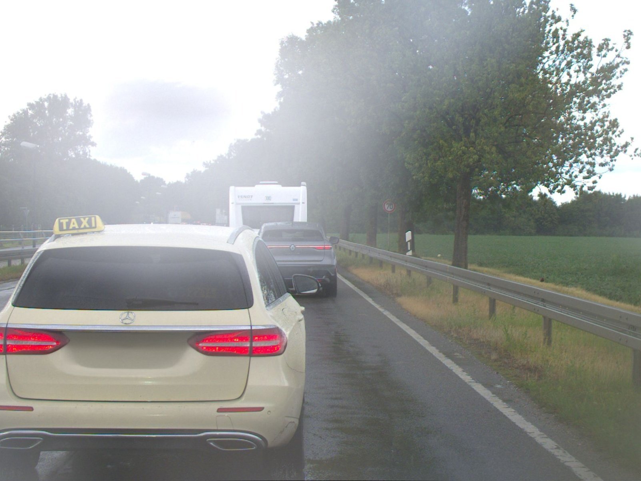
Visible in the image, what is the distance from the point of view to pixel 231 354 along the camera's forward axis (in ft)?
23.0

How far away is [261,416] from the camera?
22.9ft

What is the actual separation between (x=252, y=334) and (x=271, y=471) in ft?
2.28

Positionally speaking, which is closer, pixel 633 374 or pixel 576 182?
pixel 633 374

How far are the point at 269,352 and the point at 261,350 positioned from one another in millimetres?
87

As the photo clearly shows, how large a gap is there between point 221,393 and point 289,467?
51cm

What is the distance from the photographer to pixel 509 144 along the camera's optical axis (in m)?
48.9

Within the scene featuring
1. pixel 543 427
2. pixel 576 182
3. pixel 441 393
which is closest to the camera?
pixel 543 427

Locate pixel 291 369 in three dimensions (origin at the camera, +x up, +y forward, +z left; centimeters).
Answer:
(-66, 711, 15)

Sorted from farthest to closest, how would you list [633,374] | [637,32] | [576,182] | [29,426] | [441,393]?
[637,32], [576,182], [633,374], [441,393], [29,426]

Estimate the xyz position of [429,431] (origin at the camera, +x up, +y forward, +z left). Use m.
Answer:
(-1.38, 10.06, -0.80)

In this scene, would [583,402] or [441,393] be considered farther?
[441,393]

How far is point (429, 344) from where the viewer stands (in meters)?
16.8

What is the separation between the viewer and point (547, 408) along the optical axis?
1114 centimetres

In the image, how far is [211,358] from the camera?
702 cm

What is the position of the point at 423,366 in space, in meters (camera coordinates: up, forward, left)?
(-1.30, 14.28, -1.07)

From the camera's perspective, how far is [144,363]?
7000 millimetres

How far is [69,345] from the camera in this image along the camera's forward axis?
7039mm

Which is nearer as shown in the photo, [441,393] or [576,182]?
[441,393]

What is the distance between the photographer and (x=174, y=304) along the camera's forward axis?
702 cm

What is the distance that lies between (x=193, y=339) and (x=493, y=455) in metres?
2.71

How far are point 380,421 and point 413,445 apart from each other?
1065 millimetres

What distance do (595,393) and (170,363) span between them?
5.52 metres
